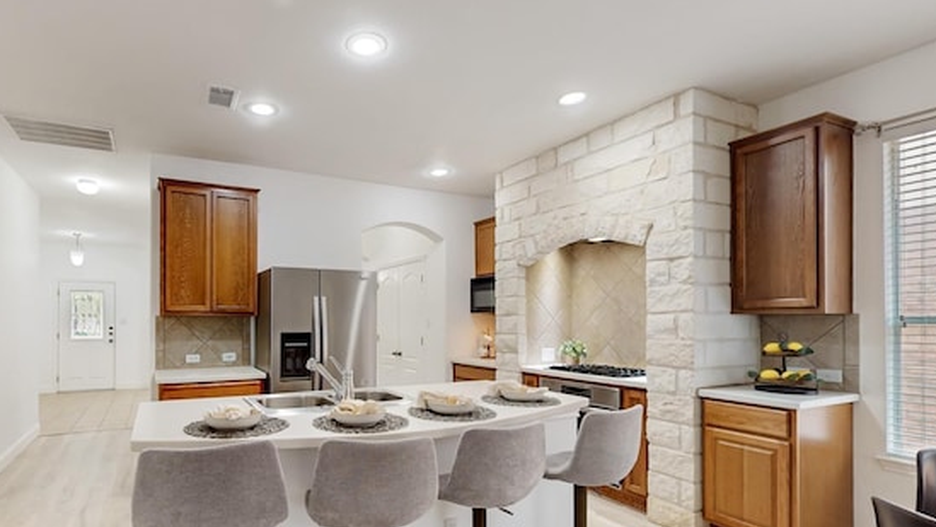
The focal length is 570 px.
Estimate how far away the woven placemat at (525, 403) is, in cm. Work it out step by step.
Edges: (481, 401), (560, 402)
True span ~ 38.1 cm
Apparent span = sqrt((560 - 481)**2 + (402 - 401)**2) = 79 px
Depth = focal length * true span / apparent span = 570 * 38.1 / 79 = 274.9 cm
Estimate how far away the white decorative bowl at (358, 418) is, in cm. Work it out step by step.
Edges: (330, 418), (385, 419)
True span ~ 20.6 cm
Apparent span = sqrt((385 - 330)**2 + (419 - 418)**2) = 55 px
Depth = focal length * true span / apparent span = 570 * 20.6 / 55 = 213.5 cm
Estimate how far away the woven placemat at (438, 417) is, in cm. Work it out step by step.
Edges: (410, 415), (496, 413)
True span ~ 36.0 cm
Apparent span = sqrt((496 - 410)**2 + (415 - 413)**2) = 86 px
Depth = focal length * true span / apparent span = 570 * 36.0 / 86 = 238.6 cm
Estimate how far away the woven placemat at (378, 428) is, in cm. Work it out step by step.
Edges: (313, 426), (409, 423)
True span ~ 36.3 cm
Apparent span = sqrt((409 - 313)**2 + (426 - 423)**2) = 96 px
Depth = focal length * true span / apparent span = 570 * 36.3 / 96 = 215.5 cm
